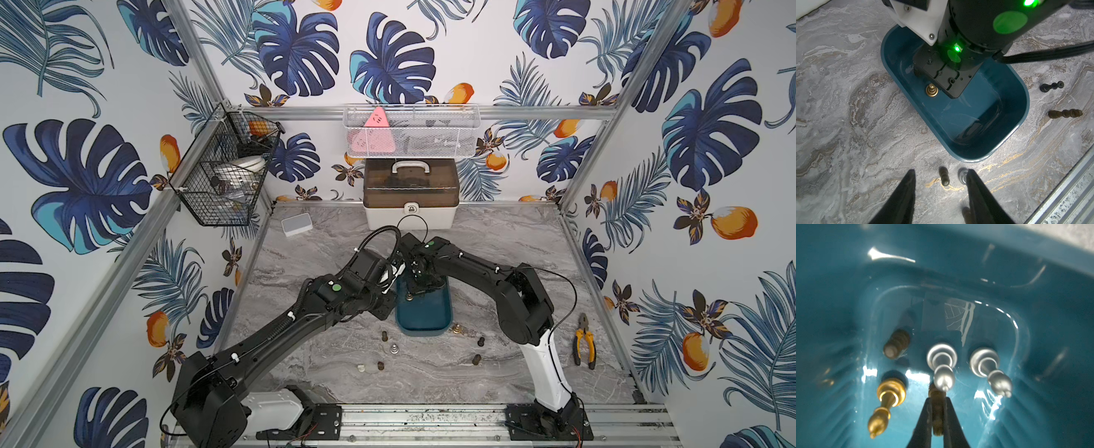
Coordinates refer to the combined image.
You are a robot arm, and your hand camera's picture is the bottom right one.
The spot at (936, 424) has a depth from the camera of 7.0cm.
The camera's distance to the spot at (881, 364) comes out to 10.6cm.
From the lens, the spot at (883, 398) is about 9.9cm away.
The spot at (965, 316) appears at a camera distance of 10.1cm.
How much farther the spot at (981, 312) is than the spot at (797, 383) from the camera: 4.3cm.
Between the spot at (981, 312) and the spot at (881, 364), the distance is 9.4cm.
